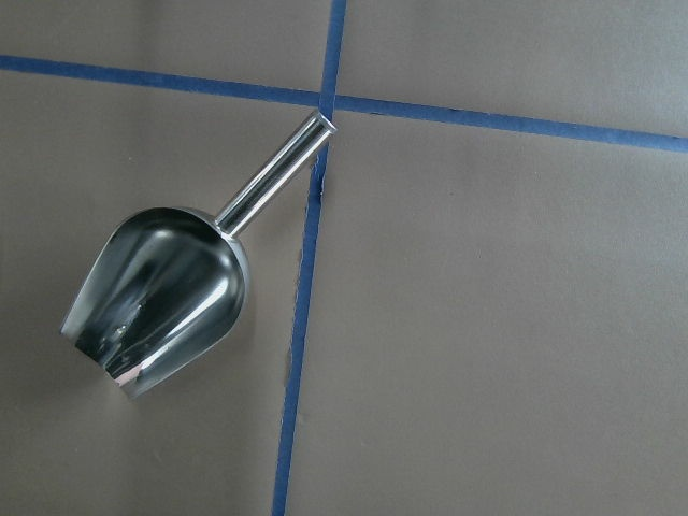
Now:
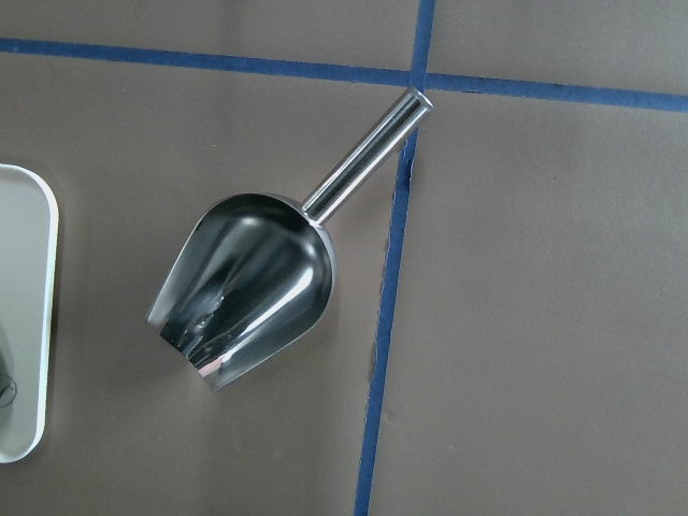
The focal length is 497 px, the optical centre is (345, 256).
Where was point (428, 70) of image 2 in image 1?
[337, 92]
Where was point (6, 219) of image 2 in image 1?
out of view
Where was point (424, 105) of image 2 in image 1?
[327, 128]
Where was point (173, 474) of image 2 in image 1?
[91, 484]
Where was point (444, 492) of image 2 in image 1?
[356, 487]
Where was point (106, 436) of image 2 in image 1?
[20, 450]
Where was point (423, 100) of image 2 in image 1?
[326, 123]
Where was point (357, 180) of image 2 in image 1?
[267, 195]
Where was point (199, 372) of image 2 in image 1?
[116, 381]
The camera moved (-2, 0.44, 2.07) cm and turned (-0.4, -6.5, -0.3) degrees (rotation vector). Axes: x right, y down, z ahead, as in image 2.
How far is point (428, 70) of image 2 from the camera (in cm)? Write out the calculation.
In image 1: (337, 92)
Lens distortion: small
With the camera's turn undone = (337, 92) rotated by (0.4, 6.5, 0.3) degrees = (394, 87)
Disparity in x = 394 - 428 = -34 px
Pixels from centre = 394 - 345 = 49 px
Depth = (focal length * move right - pixels from centre * move ahead) / disparity = (497 * (-2) - 49 * 2.07) / (-34) = (-994 - 101.43) / (-34) = -1095.43 / (-34) = 32.2 cm
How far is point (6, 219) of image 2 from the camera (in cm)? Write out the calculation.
In image 1: out of view, so can't triangulate
Estimated depth ≈ 36.3 cm
